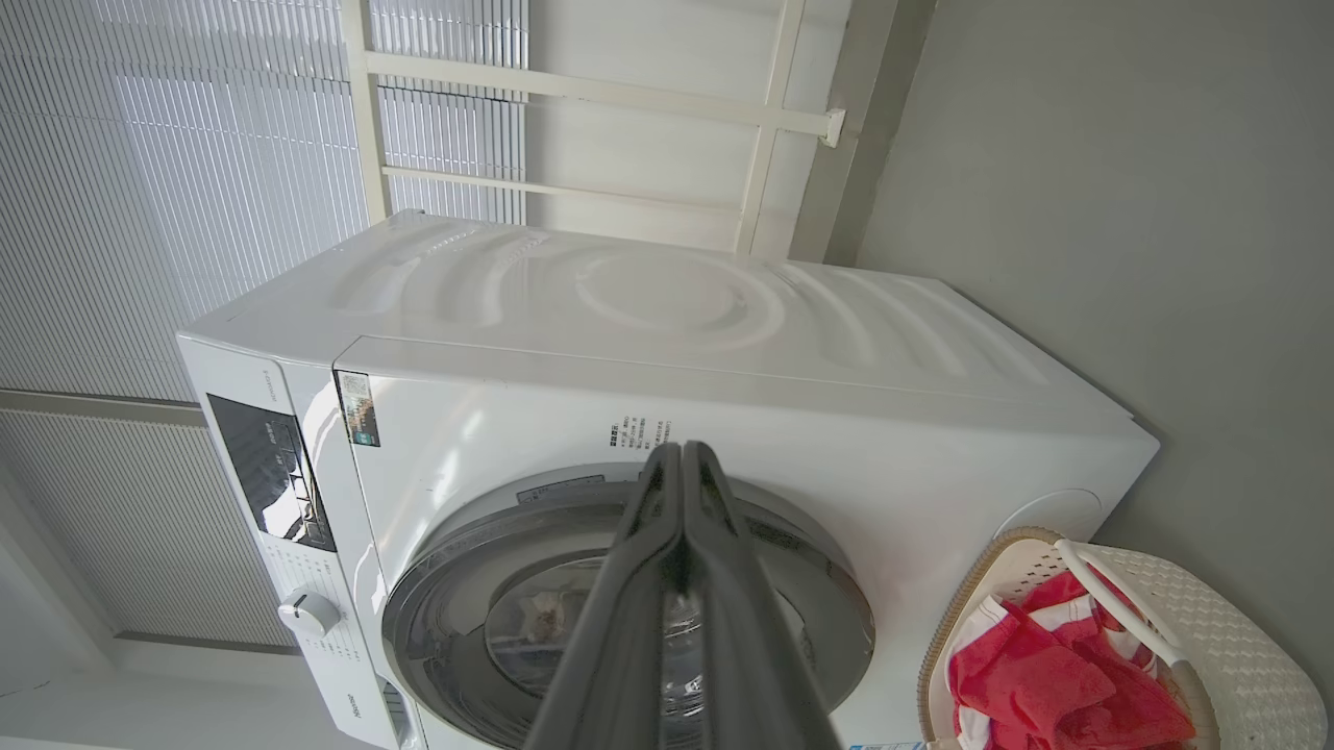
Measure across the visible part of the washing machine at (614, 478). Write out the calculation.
Actual size ≈ 79.7 cm
Edge pixels: (232, 482), (1138, 474)
Size in the image = √((1138 − 232)² + (482 − 474)²) = 906 px
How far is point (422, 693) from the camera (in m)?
0.492
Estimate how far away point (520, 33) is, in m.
1.035
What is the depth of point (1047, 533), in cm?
39.7
